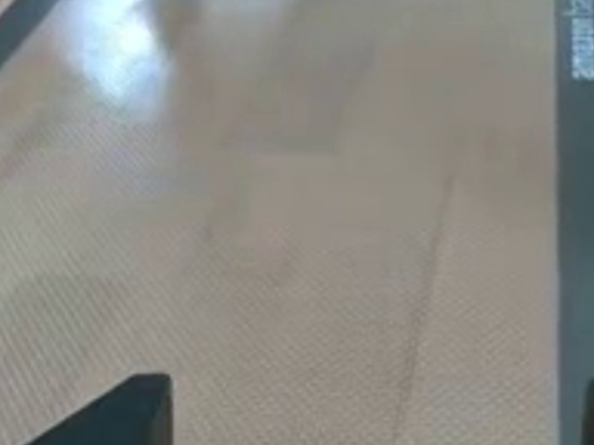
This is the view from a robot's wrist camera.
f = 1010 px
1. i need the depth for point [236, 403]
Looks like 272 mm.
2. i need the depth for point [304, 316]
Looks like 296 mm.
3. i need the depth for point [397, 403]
Looks like 264 mm.
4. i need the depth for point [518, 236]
Looks like 314 mm.
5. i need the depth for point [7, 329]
Looks like 310 mm.
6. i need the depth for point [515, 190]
Looks like 333 mm.
